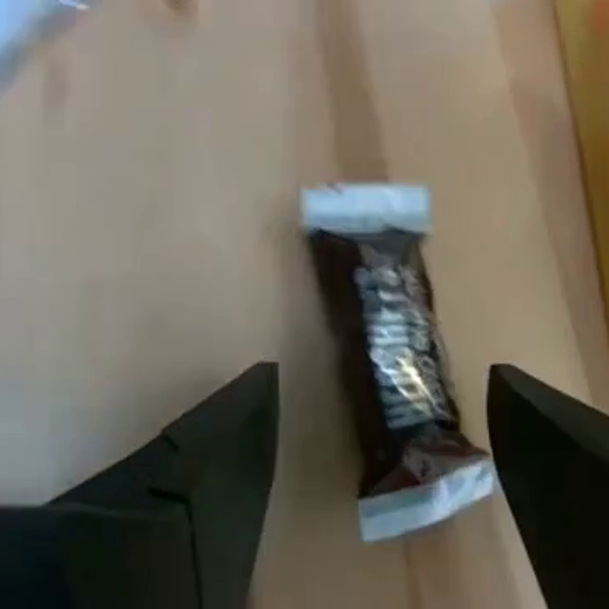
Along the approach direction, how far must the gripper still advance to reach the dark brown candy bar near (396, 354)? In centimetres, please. 0.8 centimeters
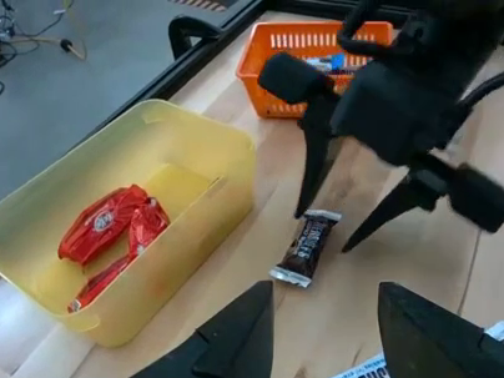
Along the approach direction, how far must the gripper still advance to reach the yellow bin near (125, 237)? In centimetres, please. 21.5 centimeters
